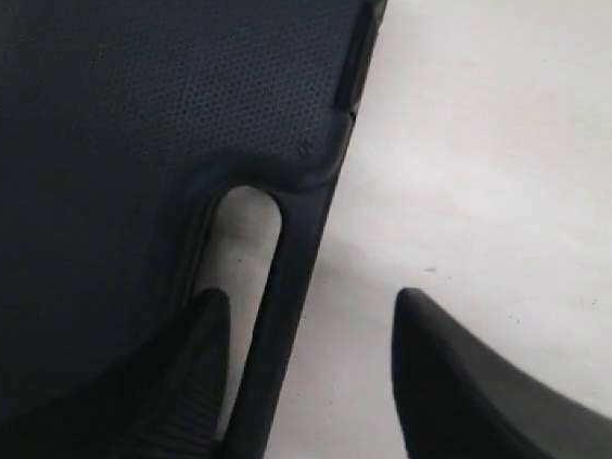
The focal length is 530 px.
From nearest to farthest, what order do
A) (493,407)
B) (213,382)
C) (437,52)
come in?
(493,407) < (213,382) < (437,52)

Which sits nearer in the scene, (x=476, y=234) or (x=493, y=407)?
(x=493, y=407)

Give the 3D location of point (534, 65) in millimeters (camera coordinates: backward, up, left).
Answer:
(-215, 66, -92)

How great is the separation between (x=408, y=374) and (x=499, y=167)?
0.13 m

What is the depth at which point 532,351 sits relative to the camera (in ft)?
0.73

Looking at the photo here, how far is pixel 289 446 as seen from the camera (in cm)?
22.1

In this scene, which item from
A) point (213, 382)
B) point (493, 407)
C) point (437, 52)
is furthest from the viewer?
point (437, 52)

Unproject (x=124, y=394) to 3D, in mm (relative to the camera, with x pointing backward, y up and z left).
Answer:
(-74, -22, 25)

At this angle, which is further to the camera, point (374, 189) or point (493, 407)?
point (374, 189)

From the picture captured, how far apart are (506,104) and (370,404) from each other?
132 millimetres

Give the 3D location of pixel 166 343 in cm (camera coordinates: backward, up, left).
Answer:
(-9.1, -1.9, 2.4)

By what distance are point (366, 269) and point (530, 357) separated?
7.5cm

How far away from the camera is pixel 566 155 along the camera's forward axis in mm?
217

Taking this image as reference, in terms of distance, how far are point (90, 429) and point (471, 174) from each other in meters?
0.18

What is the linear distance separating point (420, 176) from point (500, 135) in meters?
0.04

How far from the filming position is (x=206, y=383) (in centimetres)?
9.7

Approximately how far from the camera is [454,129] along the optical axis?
215 millimetres

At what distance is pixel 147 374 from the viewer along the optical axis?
0.08m

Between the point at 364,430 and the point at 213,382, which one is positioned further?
the point at 364,430

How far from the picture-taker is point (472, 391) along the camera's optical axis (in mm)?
77

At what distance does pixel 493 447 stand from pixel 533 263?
0.557 feet

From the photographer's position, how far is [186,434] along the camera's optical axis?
82 millimetres

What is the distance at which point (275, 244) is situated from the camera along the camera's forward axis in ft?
0.71
